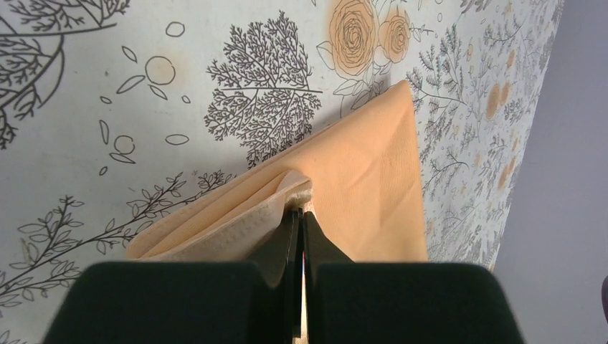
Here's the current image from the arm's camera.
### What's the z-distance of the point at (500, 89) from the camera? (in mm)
about 347 mm

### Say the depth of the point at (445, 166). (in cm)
about 28.9 cm

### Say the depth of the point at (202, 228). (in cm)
about 11.4 cm

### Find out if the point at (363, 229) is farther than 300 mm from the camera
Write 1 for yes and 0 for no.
0

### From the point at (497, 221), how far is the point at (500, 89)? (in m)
about 0.274 m

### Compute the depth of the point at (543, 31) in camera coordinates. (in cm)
about 41.7 cm

